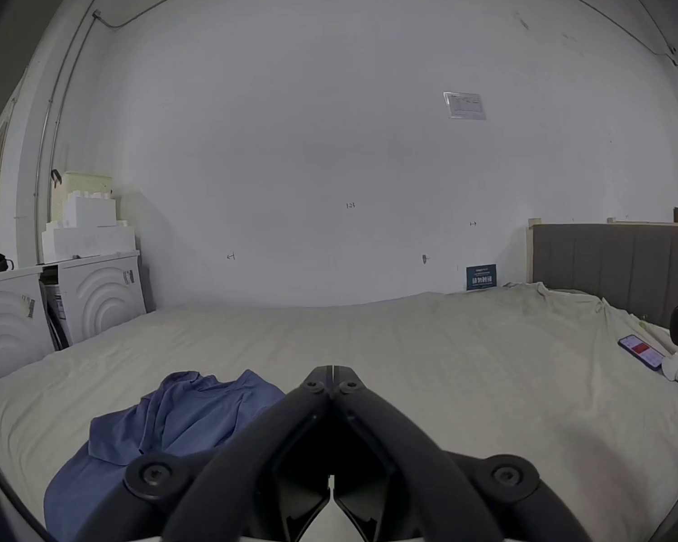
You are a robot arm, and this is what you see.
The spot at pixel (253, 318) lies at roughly 1043 mm from the camera.
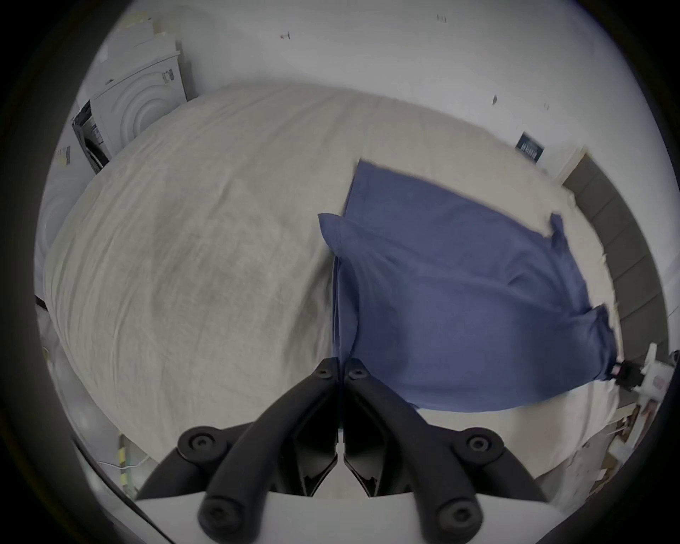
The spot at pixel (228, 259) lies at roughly 199 mm from the camera.
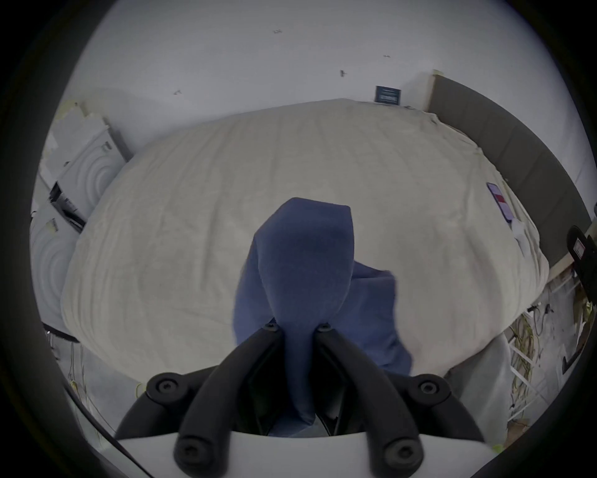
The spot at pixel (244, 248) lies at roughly 311 mm from the camera.
